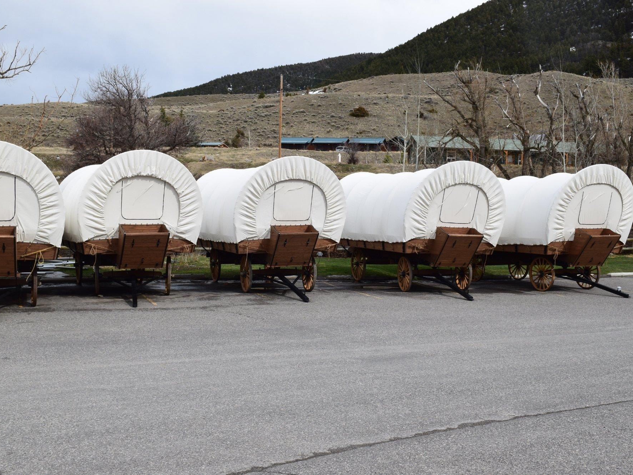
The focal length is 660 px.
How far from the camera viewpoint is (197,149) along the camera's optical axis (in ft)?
207

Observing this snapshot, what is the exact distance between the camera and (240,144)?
72.8m

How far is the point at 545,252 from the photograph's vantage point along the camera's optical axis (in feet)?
54.0

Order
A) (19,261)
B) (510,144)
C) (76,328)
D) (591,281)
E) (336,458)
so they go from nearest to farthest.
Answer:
(336,458) → (76,328) → (19,261) → (591,281) → (510,144)

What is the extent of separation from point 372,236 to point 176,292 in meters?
5.10

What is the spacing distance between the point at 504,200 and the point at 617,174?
10.6ft

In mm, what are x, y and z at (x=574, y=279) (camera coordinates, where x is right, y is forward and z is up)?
(6799, 17417, -1099)

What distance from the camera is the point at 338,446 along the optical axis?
5629mm

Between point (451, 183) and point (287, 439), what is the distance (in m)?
11.0

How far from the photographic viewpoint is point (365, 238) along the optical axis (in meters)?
17.0

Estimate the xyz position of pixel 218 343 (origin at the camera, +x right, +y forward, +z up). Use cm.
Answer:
(-141, 953, -153)

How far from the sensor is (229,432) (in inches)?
230

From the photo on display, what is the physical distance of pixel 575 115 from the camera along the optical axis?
44080mm

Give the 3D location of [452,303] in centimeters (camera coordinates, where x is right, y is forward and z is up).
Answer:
(296, 1442, -145)

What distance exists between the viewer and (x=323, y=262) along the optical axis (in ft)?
70.0

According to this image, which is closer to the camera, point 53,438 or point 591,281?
point 53,438

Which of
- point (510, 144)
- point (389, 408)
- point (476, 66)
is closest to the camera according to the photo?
point (389, 408)

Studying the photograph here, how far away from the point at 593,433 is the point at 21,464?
496cm

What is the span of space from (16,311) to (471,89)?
2676 cm

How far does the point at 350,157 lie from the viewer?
2310 inches

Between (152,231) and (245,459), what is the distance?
29.2 feet
